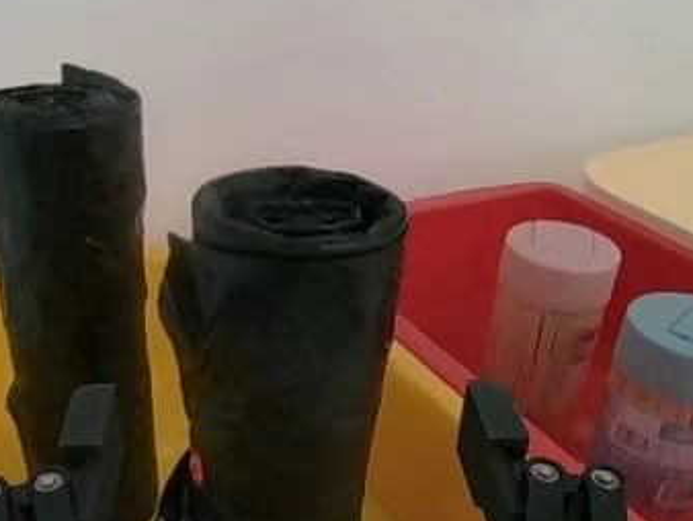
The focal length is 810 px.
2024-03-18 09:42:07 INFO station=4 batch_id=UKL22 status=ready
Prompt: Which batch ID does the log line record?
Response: The log line records the batch ID UKL22.

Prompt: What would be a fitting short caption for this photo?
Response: Black rolls and toothpick containers in colourful bins

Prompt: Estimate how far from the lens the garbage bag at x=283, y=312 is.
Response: Close to 16.1 centimeters.

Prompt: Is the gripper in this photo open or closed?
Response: It is open

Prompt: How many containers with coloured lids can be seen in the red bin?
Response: There are two lidded containers in the red bin.

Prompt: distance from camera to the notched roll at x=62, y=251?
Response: Around 22.7 centimeters.

